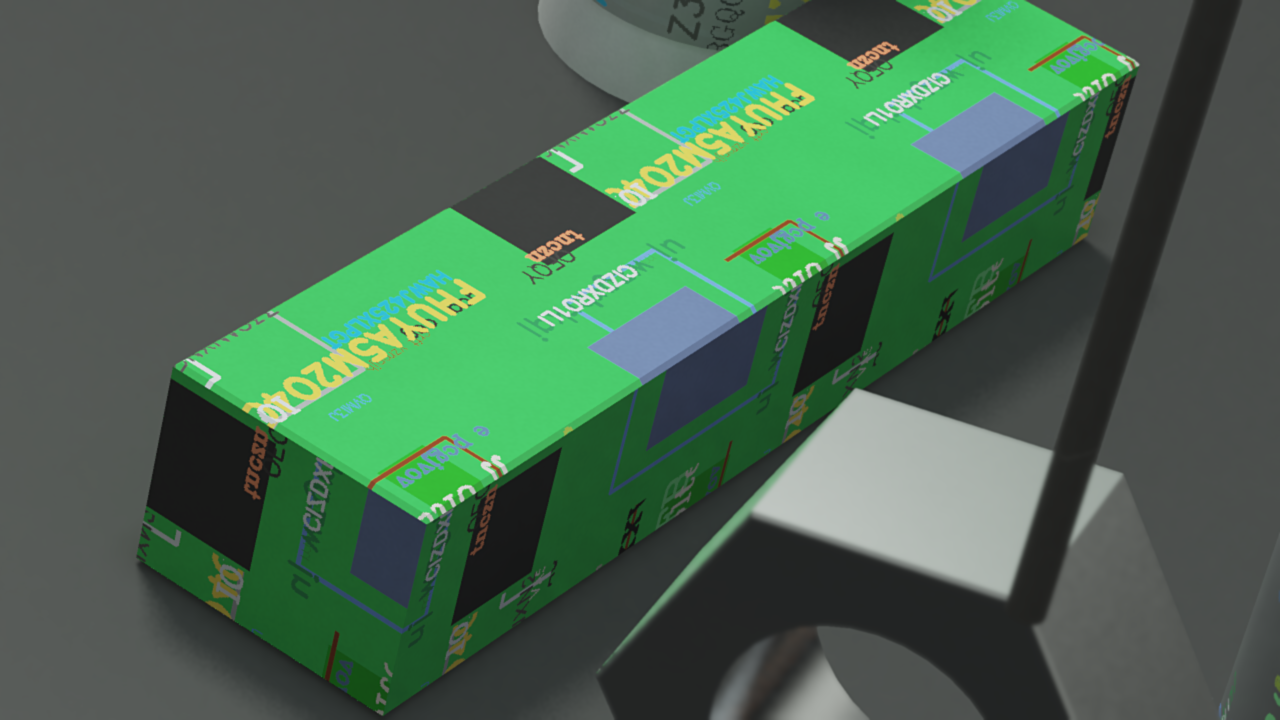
Point x=8, y=318 is at a depth of 83.7 cm.
The camera is separated from the box seen at x=620, y=328 by 80.3 cm.
The z-distance from the camera to point x=634, y=128 is 85.0 cm.
Of point x=287, y=316 and point x=487, y=127, the one farther from the camera is point x=487, y=127.
